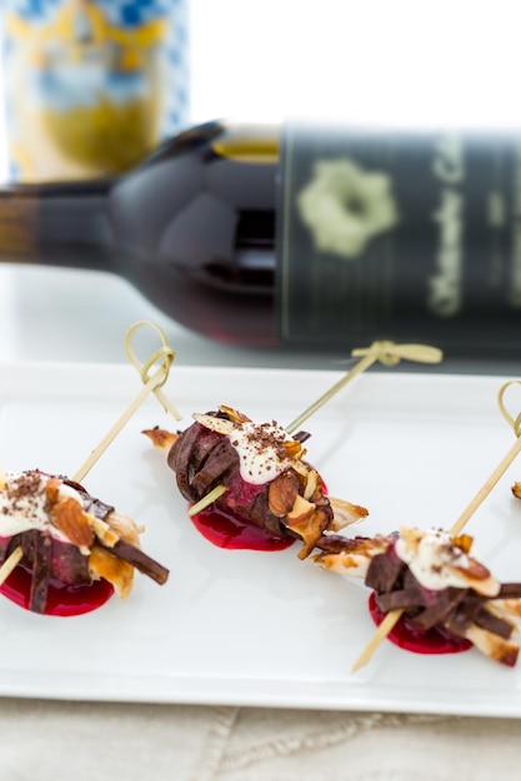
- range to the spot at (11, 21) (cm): 62.2
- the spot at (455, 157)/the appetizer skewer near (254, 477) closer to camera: appetizer skewer near (254, 477)
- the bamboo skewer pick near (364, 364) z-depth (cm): 53.3
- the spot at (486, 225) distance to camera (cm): 55.4
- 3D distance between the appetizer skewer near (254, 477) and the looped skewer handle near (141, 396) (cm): 4.1
